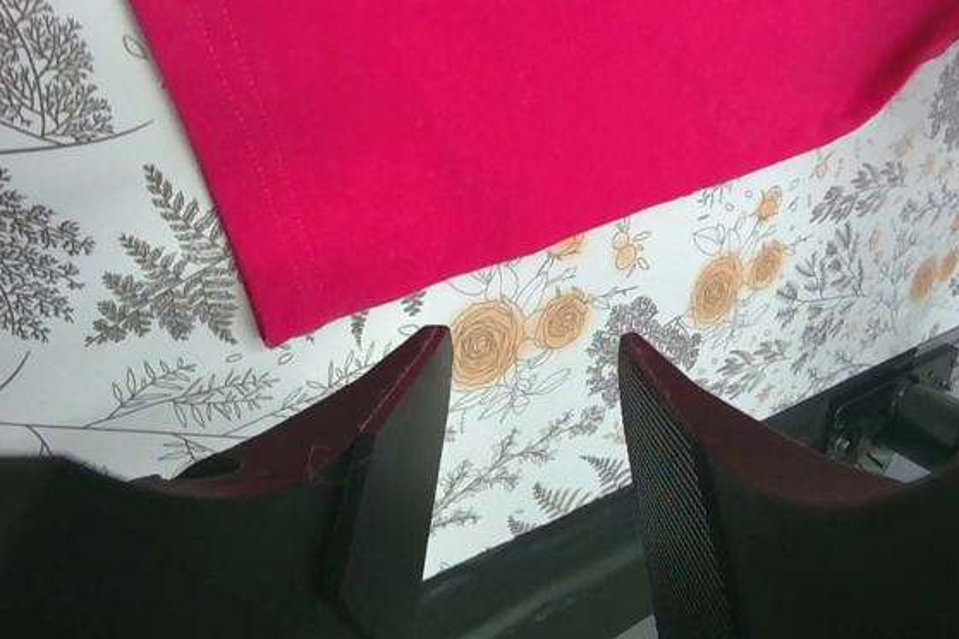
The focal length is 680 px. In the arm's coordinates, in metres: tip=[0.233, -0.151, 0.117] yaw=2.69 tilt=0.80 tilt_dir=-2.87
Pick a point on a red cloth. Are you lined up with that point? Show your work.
Red cloth: pixel (442, 57)
Where the gripper would land, going straight down: (348, 226)
Offset right in the picture ≈ 0.037 m
Offset up in the picture ≈ 0.052 m
Picture right, in the arm's axes = (cos(yaw), sin(yaw)) = (cos(2.69), sin(2.69)) = (-0.900, 0.436)
Picture up, in the arm's axes = (-sin(yaw), cos(yaw)) = (-0.436, -0.900)
Move = offset right × picture right + offset up × picture up = 0.037 × (-0.900, 0.436) + 0.052 × (-0.436, -0.900) = (-0.056, -0.031) m
Goal = tip + move = (0.233, -0.151) + (-0.056, -0.031) = (0.177, -0.182) m
Distance to move = √((-0.056)² + (-0.031)²) = 0.064 m
Lined up (within 0.02 m)? 0.064 ≥ 0.02, so no
